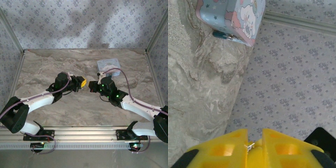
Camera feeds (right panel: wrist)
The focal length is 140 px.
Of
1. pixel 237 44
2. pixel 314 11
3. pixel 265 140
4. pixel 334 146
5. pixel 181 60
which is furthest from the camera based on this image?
pixel 314 11

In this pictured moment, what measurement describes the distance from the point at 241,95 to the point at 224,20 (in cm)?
52.2

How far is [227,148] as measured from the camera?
72 millimetres

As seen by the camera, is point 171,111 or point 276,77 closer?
point 171,111

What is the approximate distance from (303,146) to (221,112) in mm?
489

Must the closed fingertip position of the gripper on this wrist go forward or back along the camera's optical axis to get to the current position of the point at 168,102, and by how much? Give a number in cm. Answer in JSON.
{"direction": "forward", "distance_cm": 16.0}

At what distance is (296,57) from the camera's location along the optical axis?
0.708 metres

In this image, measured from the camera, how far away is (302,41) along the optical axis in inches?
28.07

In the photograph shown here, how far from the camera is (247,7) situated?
276mm

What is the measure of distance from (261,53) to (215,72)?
41.0cm

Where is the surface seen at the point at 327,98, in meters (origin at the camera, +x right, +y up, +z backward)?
(0.366, -0.069, -0.657)

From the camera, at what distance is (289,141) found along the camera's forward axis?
0.071 meters

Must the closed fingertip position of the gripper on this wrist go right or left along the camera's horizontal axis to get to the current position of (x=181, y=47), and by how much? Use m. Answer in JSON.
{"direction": "left", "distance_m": 0.127}

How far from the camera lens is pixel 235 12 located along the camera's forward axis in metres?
0.233

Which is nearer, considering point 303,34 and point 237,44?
point 237,44

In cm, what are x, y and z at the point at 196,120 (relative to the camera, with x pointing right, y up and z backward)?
(-14.9, -9.8, -37.0)

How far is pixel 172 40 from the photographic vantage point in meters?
0.220

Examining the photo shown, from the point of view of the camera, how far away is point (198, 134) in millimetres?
399

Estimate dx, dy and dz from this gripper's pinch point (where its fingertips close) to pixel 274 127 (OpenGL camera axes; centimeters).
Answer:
(10.9, -18.0, -58.8)

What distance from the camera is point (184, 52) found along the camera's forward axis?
0.254 meters

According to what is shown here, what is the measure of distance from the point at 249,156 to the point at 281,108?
0.607m

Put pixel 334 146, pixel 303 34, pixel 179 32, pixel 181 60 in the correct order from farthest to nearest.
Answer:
1. pixel 303 34
2. pixel 181 60
3. pixel 179 32
4. pixel 334 146

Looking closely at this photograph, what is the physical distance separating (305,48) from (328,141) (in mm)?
632

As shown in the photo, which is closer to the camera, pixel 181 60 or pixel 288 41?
pixel 181 60

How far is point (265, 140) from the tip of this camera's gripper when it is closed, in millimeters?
21

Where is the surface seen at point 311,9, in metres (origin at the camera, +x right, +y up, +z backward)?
(0.271, 0.339, -0.619)

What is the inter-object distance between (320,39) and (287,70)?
23.6 centimetres
